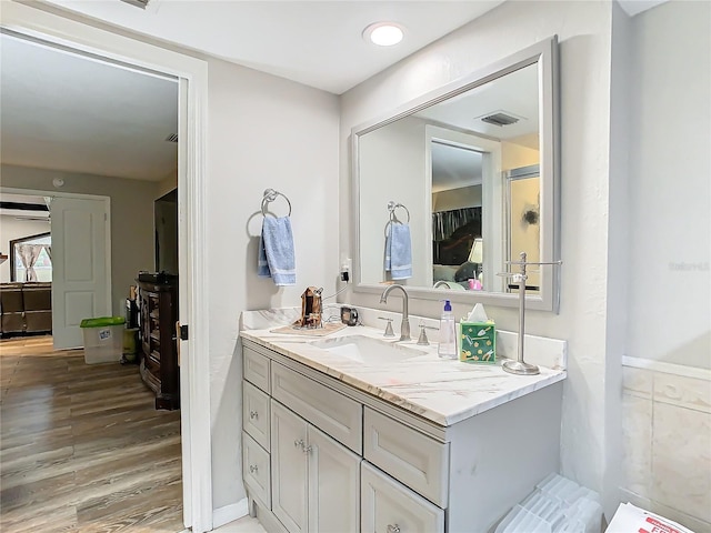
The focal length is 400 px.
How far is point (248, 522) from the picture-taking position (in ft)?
6.38

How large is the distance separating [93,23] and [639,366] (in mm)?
2429

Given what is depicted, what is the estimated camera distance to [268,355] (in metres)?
1.78

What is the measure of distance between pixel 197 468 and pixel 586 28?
238 centimetres

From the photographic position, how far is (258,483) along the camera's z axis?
73.3 inches

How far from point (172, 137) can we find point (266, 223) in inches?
88.9

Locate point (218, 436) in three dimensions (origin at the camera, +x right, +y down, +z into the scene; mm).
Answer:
(-675, 839, 1945)

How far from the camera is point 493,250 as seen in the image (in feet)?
5.20

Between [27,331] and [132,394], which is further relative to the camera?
[27,331]

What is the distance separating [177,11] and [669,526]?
242 centimetres

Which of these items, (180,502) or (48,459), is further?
(48,459)

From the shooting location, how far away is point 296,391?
159 cm

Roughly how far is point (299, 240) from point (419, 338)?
0.88 metres

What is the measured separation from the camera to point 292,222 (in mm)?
2176

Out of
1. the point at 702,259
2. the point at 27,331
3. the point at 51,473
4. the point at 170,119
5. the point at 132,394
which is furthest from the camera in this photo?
the point at 27,331

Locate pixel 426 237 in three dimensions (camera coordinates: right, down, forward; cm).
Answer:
(34, -14, 190)

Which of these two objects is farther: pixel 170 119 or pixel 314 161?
pixel 170 119

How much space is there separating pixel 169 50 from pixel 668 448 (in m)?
2.46

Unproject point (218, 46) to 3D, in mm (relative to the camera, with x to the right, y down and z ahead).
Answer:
(-622, -1000, 1793)

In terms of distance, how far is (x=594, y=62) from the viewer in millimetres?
1273

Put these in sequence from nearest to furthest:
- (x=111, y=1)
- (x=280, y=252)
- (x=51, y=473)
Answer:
(x=111, y=1), (x=280, y=252), (x=51, y=473)

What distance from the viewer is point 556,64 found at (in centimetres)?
135

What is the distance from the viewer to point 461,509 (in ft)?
3.38
